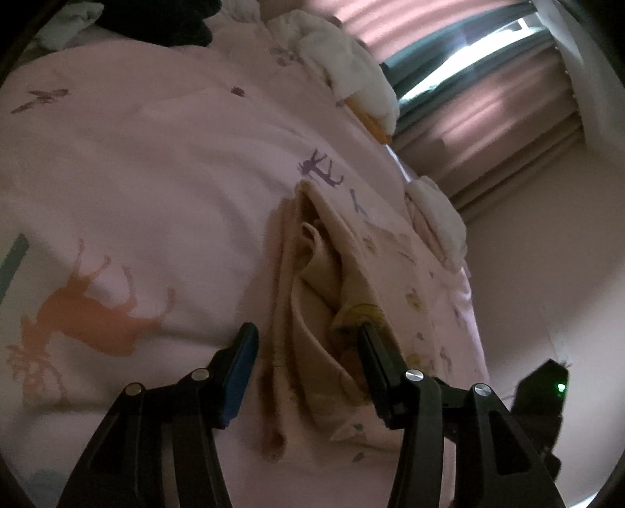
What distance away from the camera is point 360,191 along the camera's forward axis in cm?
41.7

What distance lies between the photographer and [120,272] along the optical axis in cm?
7.8

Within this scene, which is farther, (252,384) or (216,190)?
(216,190)

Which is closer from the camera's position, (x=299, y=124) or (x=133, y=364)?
(x=133, y=364)

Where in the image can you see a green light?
(561, 388)

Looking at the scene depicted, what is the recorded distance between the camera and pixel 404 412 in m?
0.067

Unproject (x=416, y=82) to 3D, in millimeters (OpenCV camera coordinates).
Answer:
(554, -982, 911)

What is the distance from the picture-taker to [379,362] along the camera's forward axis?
8.8 centimetres

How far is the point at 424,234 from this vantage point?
631 mm

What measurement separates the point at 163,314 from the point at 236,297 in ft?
0.138

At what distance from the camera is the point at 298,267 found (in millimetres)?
158

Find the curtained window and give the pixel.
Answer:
(488, 98)

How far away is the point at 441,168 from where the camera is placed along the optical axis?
1275mm

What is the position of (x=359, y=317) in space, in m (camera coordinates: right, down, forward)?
(0.027, 0.029, 0.134)

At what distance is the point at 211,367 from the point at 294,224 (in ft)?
0.421

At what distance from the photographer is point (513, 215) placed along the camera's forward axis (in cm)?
114.6

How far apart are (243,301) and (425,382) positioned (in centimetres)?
9.6

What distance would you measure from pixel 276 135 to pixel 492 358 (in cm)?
140.6

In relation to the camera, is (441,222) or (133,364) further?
(441,222)
